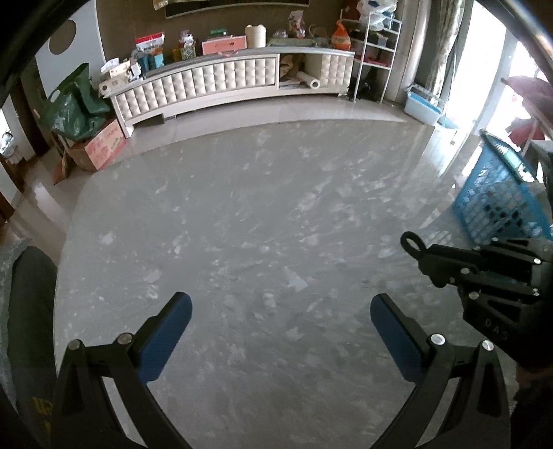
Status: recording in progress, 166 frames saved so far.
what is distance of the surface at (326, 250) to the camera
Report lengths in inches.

roughly 7.9 in

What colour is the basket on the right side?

The basket is blue.

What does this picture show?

It shows a robot gripper's view over an empty table in a home, with a low cabinet and household clutter in the background.

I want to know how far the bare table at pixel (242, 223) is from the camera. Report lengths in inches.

roughly 8.5 in

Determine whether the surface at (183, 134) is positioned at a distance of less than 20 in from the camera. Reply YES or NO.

NO

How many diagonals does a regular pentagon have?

Five diagonals

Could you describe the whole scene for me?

A wide-angle view looks across a large empty surface in what seems to be a living room. Behind it stands a long, low cabinet with assorted household items on top, and a shelf rack is nearby. Black gripper parts reach in from the bottom, and another dark mechanical device is visible at the right.

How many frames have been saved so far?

166 frames

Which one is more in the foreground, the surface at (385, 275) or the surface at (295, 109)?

the surface at (385, 275)

